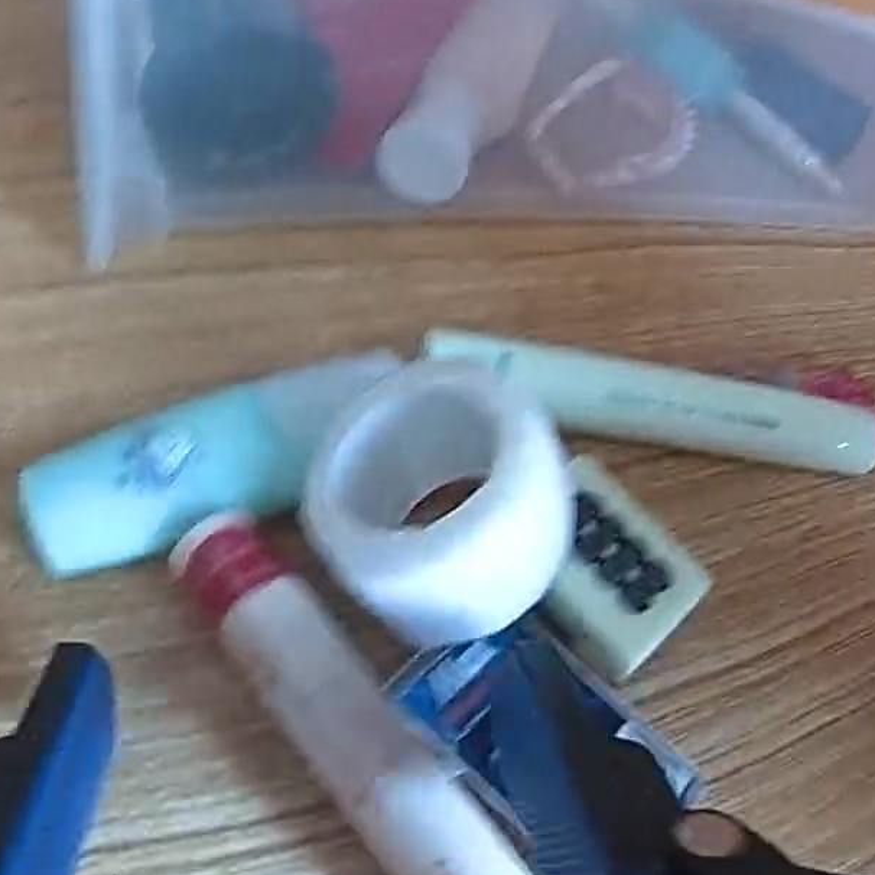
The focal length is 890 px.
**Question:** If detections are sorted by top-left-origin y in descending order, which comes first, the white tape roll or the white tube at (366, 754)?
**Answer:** the white tube

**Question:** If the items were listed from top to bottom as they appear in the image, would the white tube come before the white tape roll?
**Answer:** no

